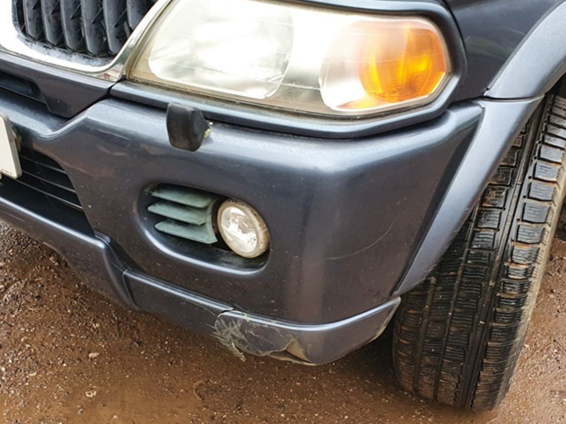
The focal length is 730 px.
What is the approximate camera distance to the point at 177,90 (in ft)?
4.42

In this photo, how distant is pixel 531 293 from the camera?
5.71ft

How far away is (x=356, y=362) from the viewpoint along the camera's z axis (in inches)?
85.8

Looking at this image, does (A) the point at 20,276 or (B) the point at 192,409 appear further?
(A) the point at 20,276

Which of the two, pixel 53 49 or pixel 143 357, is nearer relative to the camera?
pixel 53 49

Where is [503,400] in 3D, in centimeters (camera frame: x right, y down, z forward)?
(63, 54, 209)

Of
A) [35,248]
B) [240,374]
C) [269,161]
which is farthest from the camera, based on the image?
[35,248]

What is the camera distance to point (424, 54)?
4.34ft

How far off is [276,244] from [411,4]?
474 millimetres

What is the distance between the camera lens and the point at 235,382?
2.05 metres

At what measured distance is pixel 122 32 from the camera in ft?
4.62

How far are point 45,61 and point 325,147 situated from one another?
0.60m

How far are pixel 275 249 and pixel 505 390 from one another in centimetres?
95

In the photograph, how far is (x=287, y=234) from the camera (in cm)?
129

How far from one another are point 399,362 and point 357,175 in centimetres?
79

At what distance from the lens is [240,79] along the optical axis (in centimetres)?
131

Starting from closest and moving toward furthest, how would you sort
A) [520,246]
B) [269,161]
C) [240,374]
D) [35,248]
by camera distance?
1. [269,161]
2. [520,246]
3. [240,374]
4. [35,248]

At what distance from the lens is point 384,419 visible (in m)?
1.98

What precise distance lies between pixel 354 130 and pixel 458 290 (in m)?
0.61

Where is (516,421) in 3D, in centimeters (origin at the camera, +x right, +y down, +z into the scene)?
(65, 59, 203)

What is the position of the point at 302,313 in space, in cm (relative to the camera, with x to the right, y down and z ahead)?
(4, 19, 137)

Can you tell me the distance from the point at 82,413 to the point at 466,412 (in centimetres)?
105
